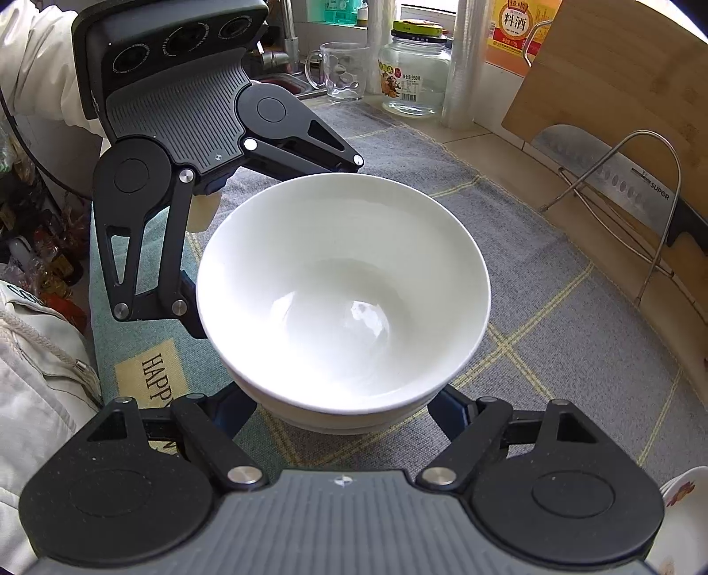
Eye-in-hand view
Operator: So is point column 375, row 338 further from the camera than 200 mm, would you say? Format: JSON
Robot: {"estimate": false}
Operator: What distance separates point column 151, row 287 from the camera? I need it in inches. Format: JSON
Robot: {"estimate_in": 9}
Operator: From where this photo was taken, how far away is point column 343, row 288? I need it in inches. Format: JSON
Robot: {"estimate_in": 6}
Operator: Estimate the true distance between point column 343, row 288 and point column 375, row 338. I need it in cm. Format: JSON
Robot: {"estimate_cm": 3}
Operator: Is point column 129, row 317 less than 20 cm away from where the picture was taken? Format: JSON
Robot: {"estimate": true}
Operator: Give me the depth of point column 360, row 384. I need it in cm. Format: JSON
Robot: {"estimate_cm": 13}
